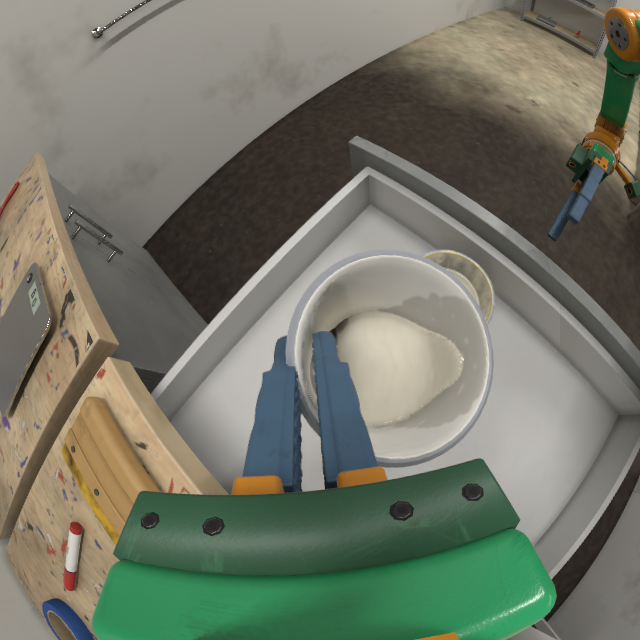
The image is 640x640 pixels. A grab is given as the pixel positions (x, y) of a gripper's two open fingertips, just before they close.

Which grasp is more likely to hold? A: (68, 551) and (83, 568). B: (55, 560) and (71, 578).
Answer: A

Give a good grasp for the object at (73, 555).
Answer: [[65, 526], [92, 563]]

